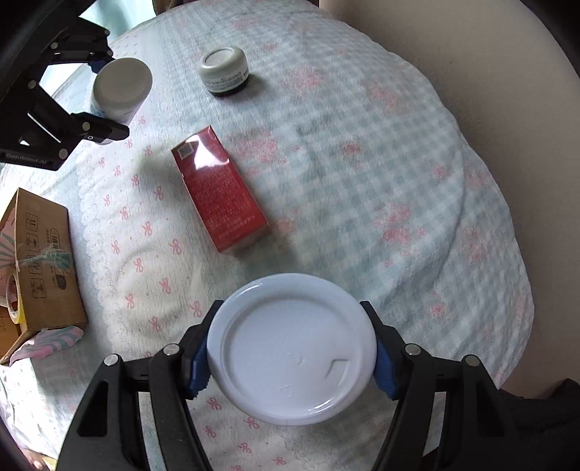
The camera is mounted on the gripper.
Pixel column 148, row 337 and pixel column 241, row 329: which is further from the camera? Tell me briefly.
My answer is pixel column 148, row 337.

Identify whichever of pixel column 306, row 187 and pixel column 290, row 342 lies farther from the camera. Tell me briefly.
The farther one is pixel column 306, row 187.

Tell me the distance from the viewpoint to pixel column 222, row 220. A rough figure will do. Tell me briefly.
Roughly 150 mm from the viewpoint.

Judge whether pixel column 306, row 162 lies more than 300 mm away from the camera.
No

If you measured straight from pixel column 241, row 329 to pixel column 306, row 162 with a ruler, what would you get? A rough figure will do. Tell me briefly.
approx 157 mm

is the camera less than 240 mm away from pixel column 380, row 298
Yes

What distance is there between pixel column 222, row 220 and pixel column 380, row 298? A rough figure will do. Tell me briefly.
Close to 136 mm.

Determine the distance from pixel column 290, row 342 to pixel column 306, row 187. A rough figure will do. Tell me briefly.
Somewhere around 140 mm.

